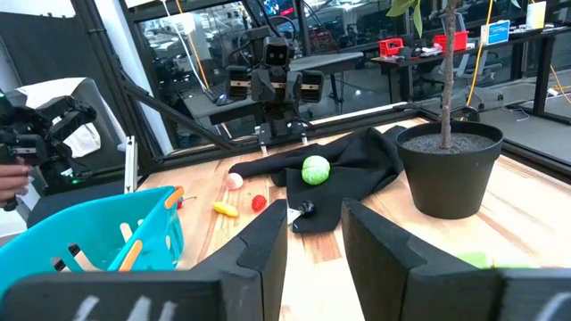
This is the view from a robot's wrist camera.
Query: Assuming camera axes x right, y down, z forward, what's the position vector of the lime-green ball with respect to the gripper fingertips, in millimeters?
Result: (34, -13, 397)
